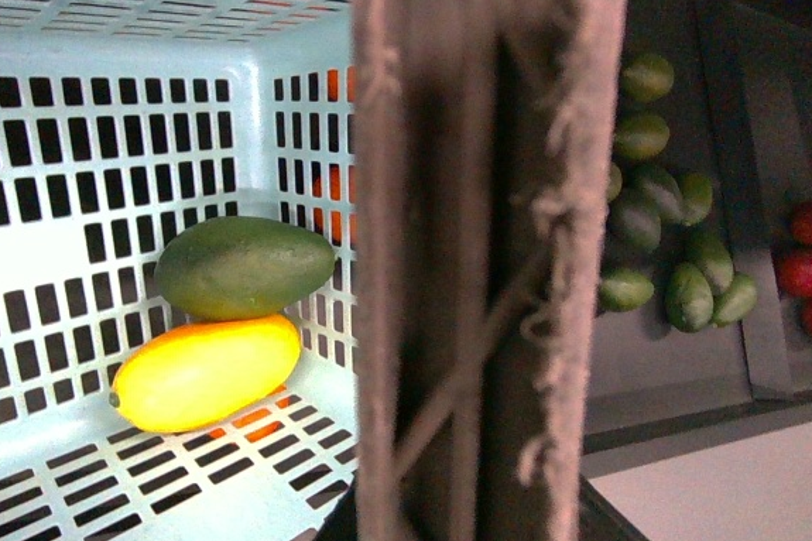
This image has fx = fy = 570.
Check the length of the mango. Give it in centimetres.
The estimate for the length of the mango is 10.0cm.

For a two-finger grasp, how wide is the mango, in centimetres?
The width of the mango is 5.4cm.

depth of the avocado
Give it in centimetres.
Relative to the camera, the avocado sits at a depth of 28.1cm.

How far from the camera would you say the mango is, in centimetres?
Measured from the camera, the mango is 28.6cm away.

